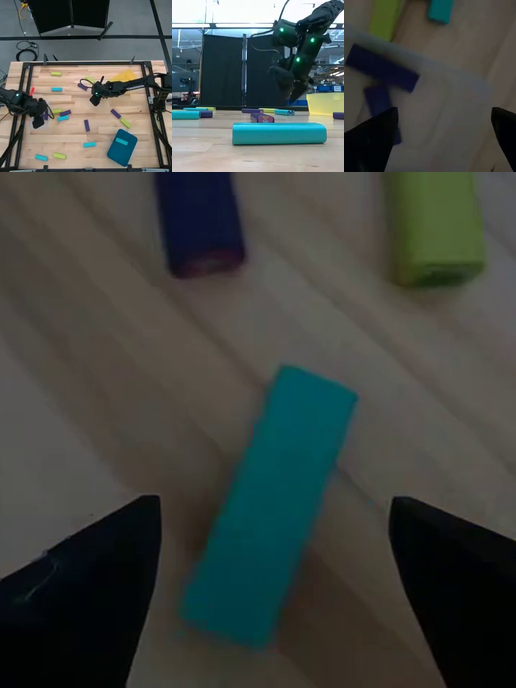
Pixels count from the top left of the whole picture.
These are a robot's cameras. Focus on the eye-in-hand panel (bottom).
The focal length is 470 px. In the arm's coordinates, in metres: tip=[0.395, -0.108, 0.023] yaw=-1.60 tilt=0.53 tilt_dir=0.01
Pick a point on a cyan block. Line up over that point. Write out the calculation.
Cyan block: pixel (273, 502)
Where the gripper would land: (274, 511)
Error right in the image ≈ -0.001 m
Error up in the image ≈ 0.003 m
Image right, in the arm's axes = (cos(yaw), sin(yaw)) = (cos(-1.60), sin(-1.60)) = (-0.029, -1.000)
Image up, in the arm's axes = (-sin(yaw), cos(yaw)) = (1.000, -0.029)
Move = error right * image right + error up * image up = -0.001 * (-0.029, -1.000) + 0.003 * (1.000, -0.029) = (0.003, 0.001) m
Goal = tip + move = (0.395, -0.108) + (0.003, 0.001) = (0.398, -0.107) m
Distance to move = sqrt(0.003^2 + 0.001^2) = 0.003 m
Already lined up (within 0.02 m)? 0.003 < 0.02, so yes
